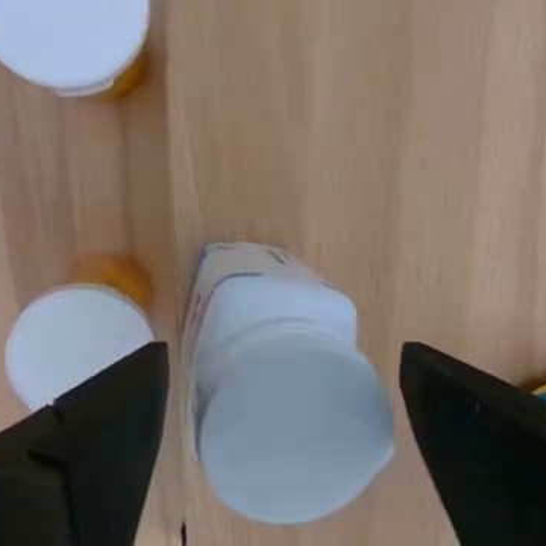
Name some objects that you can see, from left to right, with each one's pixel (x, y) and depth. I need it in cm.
- yellow container: [72, 332]; 14.5 cm
- white bottle: [291, 420]; 9.4 cm

